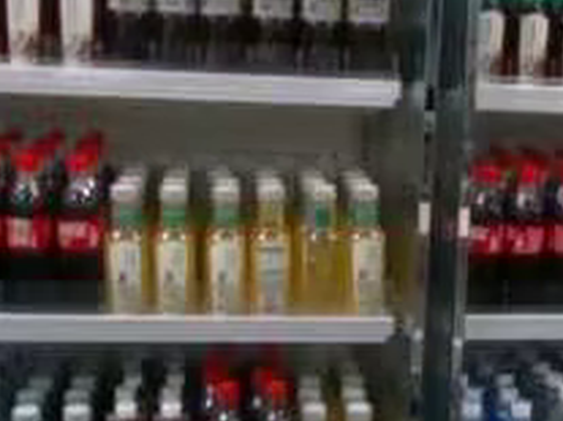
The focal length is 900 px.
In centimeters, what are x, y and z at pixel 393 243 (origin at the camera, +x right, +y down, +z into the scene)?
(17.6, 5.1, 139.4)

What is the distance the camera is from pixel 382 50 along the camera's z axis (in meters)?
1.40

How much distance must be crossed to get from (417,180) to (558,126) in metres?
0.52

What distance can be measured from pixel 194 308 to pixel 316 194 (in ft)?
0.84

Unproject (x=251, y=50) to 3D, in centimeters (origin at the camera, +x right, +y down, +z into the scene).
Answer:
(-4.3, -24.5, 139.1)

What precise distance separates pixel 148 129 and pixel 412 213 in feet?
1.85

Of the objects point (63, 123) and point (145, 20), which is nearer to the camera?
point (145, 20)

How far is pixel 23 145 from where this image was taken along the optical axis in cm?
146.3

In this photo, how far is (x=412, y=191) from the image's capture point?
1314 millimetres

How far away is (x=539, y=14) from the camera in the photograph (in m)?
1.39

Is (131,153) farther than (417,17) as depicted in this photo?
Yes

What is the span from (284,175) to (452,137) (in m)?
0.33

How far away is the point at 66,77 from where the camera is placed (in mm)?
1312

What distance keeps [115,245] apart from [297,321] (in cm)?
29.4

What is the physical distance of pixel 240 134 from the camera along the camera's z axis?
165.8 cm

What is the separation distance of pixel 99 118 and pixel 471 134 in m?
0.69

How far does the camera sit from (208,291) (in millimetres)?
1391

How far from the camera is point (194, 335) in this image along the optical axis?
4.412 ft

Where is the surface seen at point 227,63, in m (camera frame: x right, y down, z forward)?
(-0.080, -0.223, 1.390)

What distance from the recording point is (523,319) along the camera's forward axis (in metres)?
1.37
